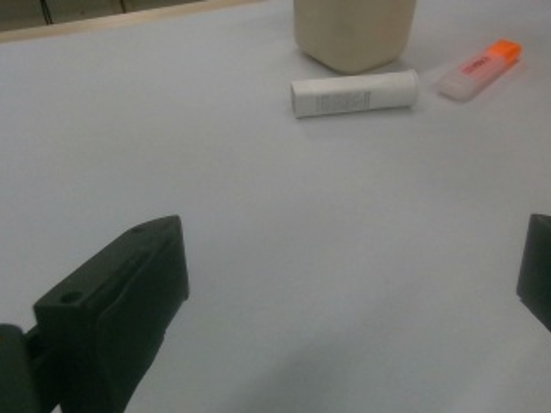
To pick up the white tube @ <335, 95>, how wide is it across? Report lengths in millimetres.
22 mm
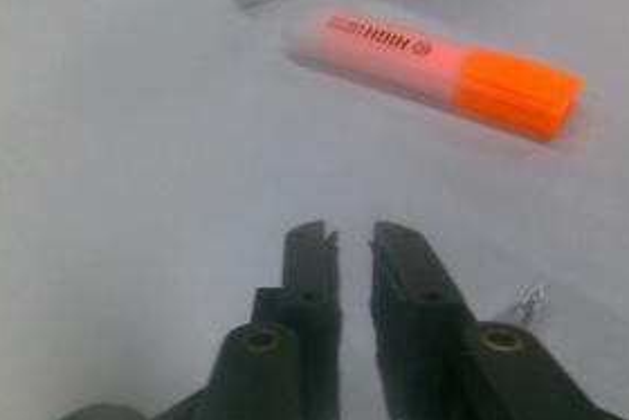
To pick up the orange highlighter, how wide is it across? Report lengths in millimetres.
23 mm
